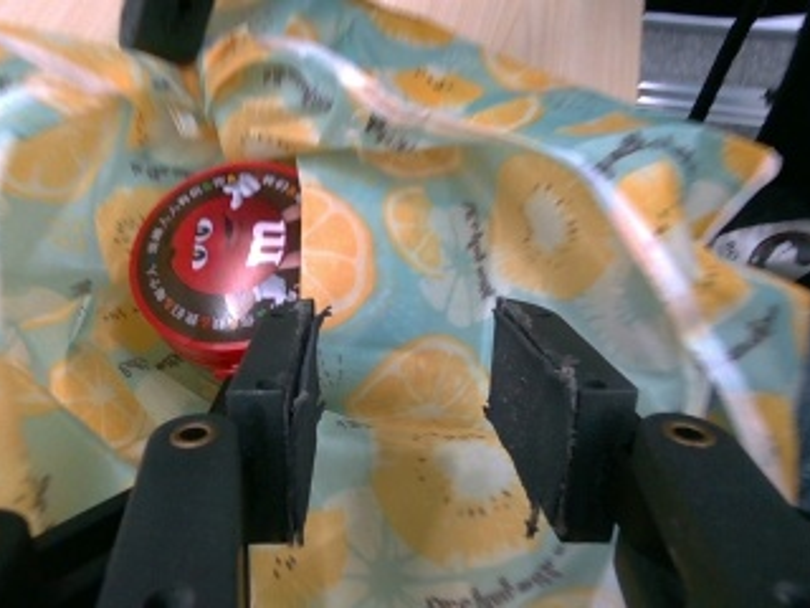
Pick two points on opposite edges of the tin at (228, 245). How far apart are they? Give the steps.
True span: about 6.3 cm
Opposite edges: (160, 333), (290, 168)
Apparent span = sqrt((290 - 160)^2 + (333 - 168)^2) = 210 px
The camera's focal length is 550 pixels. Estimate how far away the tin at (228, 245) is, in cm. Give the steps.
Depth = focal length * true span / apparent span = 550 * 6.3 / 210 = 16.5 cm
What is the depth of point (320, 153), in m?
0.174
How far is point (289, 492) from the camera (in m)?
0.076
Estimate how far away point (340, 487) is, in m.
0.147
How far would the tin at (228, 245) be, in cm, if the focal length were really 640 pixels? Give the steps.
Depth = focal length * true span / apparent span = 640 * 6.3 / 210 = 19.2 cm
